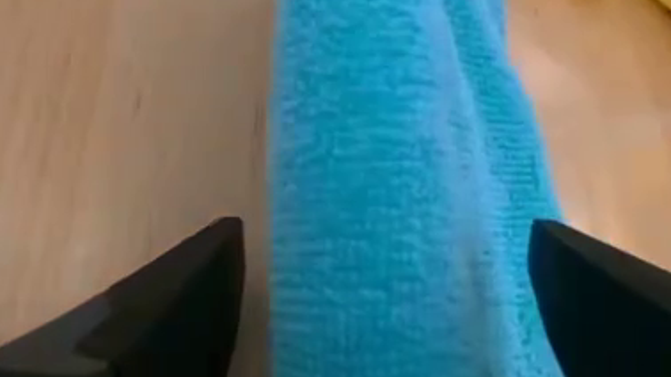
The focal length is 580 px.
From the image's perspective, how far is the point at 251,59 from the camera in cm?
13.5

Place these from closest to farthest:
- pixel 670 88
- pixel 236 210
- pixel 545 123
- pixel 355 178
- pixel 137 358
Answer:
pixel 137 358 → pixel 355 178 → pixel 236 210 → pixel 545 123 → pixel 670 88

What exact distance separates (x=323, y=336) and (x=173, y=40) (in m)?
0.073

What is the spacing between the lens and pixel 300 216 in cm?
9.3

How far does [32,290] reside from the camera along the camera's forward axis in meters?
0.090

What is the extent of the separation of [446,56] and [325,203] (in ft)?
0.122

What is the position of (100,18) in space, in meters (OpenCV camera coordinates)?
(-0.048, -0.035, 0.115)

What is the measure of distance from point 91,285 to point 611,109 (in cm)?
21.7

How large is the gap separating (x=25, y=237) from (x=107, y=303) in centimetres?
2.7

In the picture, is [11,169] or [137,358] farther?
[11,169]

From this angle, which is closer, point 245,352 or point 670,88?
point 245,352

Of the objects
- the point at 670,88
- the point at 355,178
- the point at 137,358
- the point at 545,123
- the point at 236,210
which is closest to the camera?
the point at 137,358

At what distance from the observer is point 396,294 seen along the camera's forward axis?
0.090 meters

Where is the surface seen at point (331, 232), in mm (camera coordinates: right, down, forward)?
(-1, 7, 91)

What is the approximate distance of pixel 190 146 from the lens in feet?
0.383

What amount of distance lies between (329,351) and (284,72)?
0.150ft

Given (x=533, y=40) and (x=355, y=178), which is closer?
(x=355, y=178)

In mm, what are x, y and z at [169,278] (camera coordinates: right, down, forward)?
(-24, 13, 84)

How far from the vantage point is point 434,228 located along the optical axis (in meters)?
0.093

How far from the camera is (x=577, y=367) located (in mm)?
90

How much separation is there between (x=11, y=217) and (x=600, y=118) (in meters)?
0.213

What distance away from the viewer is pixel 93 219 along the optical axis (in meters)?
0.100

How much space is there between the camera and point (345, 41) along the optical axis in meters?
0.096
